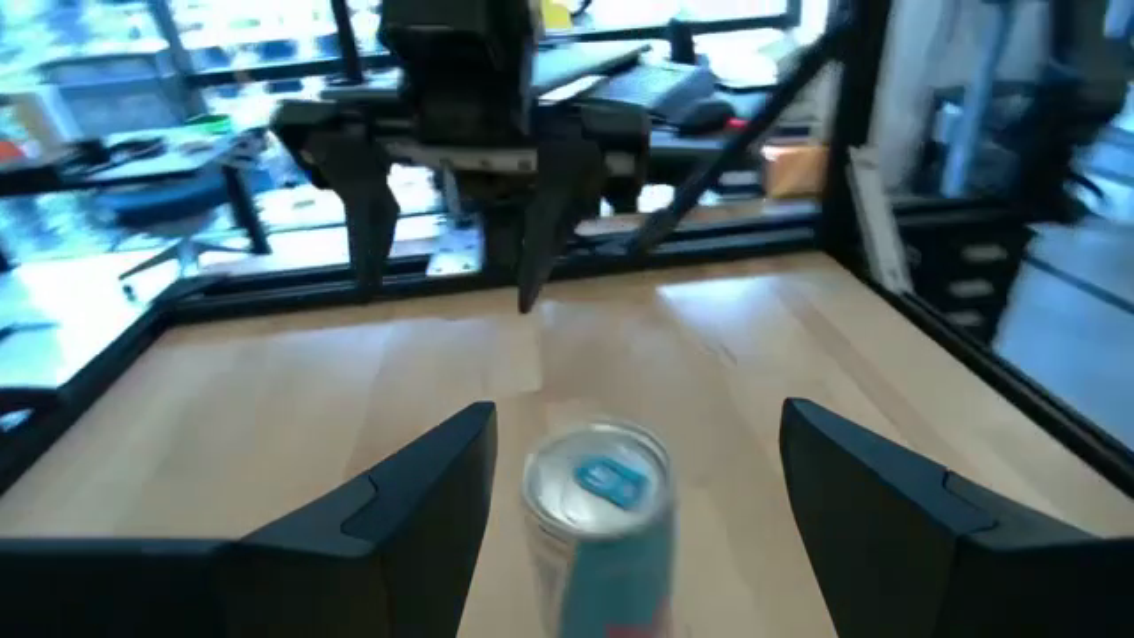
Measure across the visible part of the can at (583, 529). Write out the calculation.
Real size: about 4.9 cm
Edges: (527, 529), (674, 529)
Size in the image = 674 - 527 = 147 px
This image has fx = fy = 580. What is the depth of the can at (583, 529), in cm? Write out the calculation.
Depth = focal length * real size / size in the image = 580 * 4.9 / 147 = 19.3 cm
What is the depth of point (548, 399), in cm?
44.7
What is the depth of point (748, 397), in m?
0.430
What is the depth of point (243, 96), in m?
3.092
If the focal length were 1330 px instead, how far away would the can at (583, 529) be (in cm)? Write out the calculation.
Depth = focal length * real size / size in the image = 1330 * 4.9 / 147 = 44.3 cm
